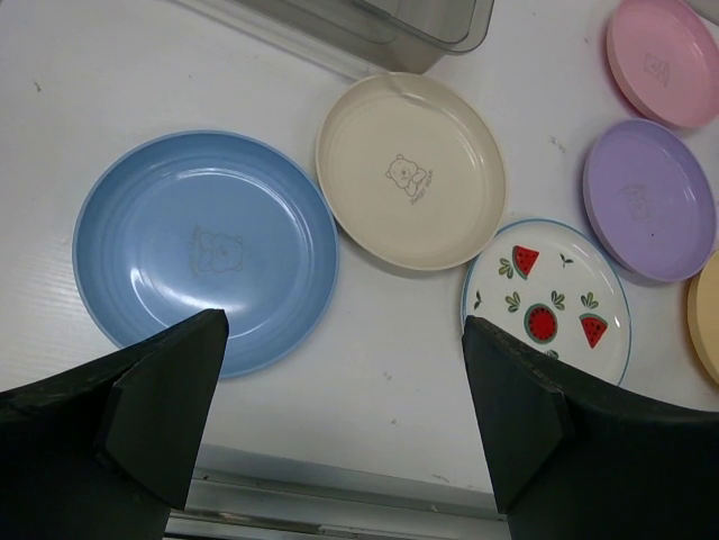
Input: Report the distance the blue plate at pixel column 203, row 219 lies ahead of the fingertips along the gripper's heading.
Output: around 18cm
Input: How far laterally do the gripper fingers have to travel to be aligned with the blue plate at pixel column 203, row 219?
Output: left by 12cm
